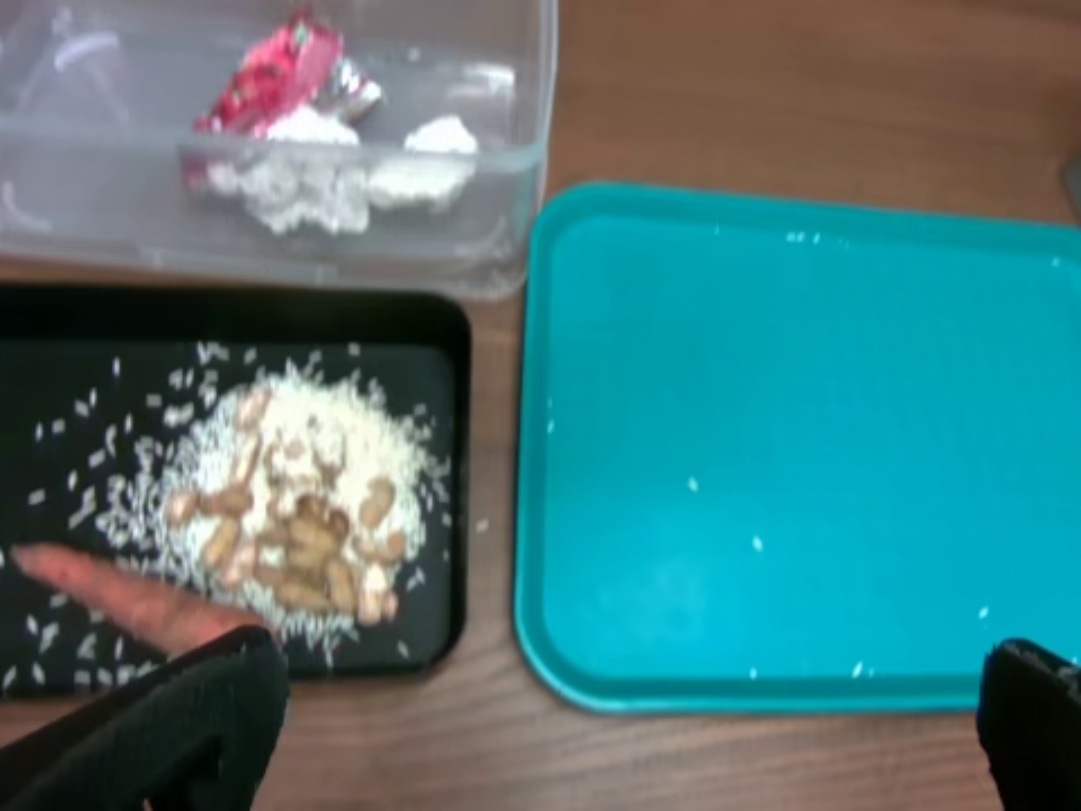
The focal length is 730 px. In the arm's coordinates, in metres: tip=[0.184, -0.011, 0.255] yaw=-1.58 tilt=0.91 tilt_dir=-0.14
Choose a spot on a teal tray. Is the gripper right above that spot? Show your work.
Teal tray: pixel (865, 465)
Spot straight below the gripper: (530, 728)
Gap right in the picture ≈ 0.178 m
Gap up in the picture ≈ 0.140 m
Picture right, in the arm's axes = (cos(yaw), sin(yaw)) = (cos(-1.58), sin(-1.58)) = (-0.009, -1.000)
Picture up, in the arm's axes = (-sin(yaw), cos(yaw)) = (1.000, -0.009)
Move = gap right * picture right + gap up * picture up = 0.178 * (-0.009, -1.000) + 0.140 * (1.000, -0.009) = (0.138, -0.179) m
Target = tip + move = (0.184, -0.011) + (0.138, -0.179) = (0.322, -0.190) m
Length of the move = sqrt(0.138^2 + (-0.179)^2) = 0.226 m
Lined up (within 0.02 m)? 0.226 >= 0.02, so no
